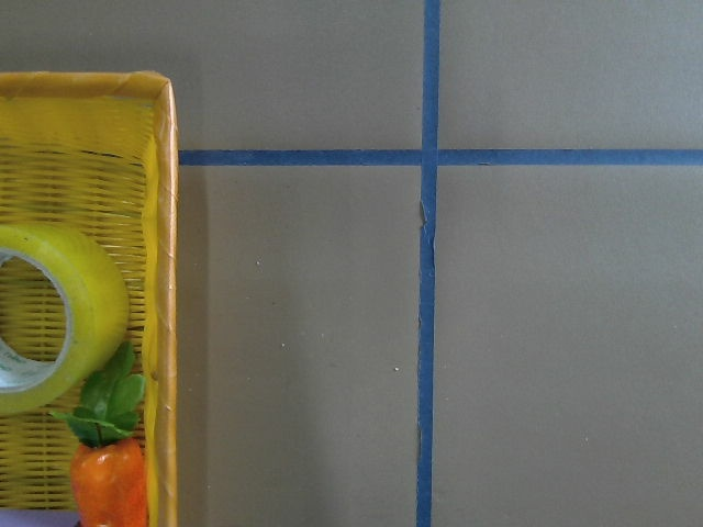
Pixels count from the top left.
The z-distance from the camera to the point at [580, 259] is 13.2 inches.
Looking through the camera, the point at [10, 388] is about 11.5 inches away.
The camera depth at the point at [42, 368] is 12.7 inches.
